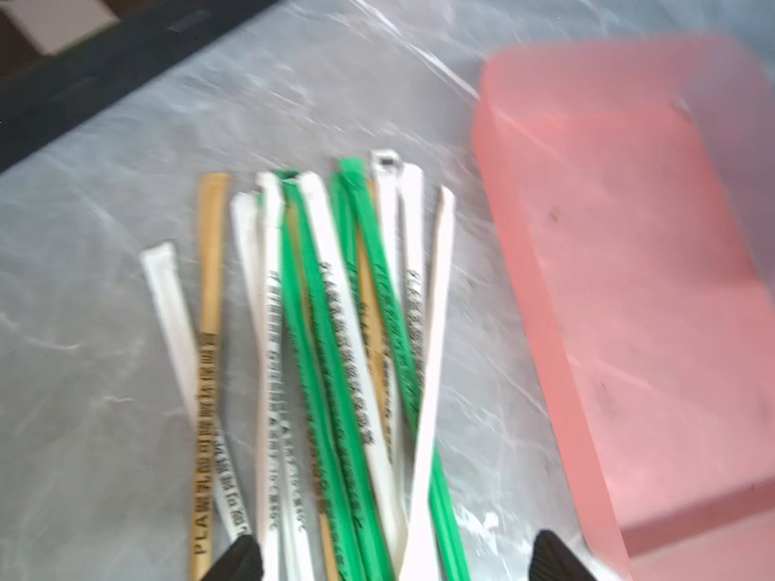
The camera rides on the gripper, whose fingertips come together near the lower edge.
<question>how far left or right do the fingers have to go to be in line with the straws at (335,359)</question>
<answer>left by 1.3 inches</answer>
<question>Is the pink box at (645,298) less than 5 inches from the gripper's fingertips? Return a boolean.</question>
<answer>false</answer>
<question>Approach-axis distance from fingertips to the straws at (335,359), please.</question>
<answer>4.5 inches</answer>
